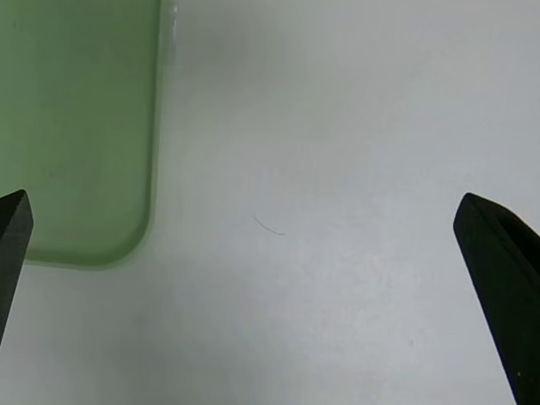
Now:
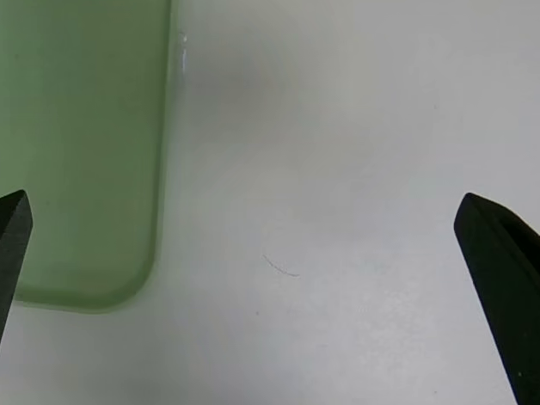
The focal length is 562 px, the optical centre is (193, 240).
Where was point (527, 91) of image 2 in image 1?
[501, 58]
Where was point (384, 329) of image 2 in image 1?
[365, 284]
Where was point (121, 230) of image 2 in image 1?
[117, 192]
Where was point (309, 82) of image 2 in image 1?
[295, 49]
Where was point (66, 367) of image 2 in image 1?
[67, 323]
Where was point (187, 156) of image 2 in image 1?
[179, 122]
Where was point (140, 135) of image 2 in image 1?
[134, 102]
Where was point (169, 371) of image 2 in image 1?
[164, 325]
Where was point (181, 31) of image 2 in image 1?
[172, 0]
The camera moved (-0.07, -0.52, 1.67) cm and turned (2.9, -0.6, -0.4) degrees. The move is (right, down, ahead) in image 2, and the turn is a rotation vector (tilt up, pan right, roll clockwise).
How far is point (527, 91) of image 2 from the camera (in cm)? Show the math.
In image 1: (501, 58)
Lens distortion: small
Corrected for the turn = (501, 58) rotated by (-2.9, 0.6, 0.4) degrees = (505, 90)
Parallax in x = 505 - 527 = -22 px
Pixels from centre = 505 - 193 = 312 px
Depth = (focal length · move right - pixels from centre · move ahead) / parallax = (562 · (-0.07) - 312 · 1.67) / (-22) = (-39.34 - 521.04) / (-22) = -560.38 / (-22) = 25.5 cm
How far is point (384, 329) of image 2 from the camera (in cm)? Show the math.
In image 1: (365, 284)
Lens distortion: small
Corrected for the turn = (365, 284) rotated by (-2.9, 0.6, 0.4) degrees = (372, 314)
Parallax in y = 314 - 329 = -15 px
Pixels from centre = 314 - 240 = 74 px
Depth = (focal length · move down - pixels from centre · move ahead) / parallax = (562 · (-0.52) - 74 · 1.67) / (-15) = (-292.24 - 123.58) / (-15) = -415.82 / (-15) = 27.7 cm
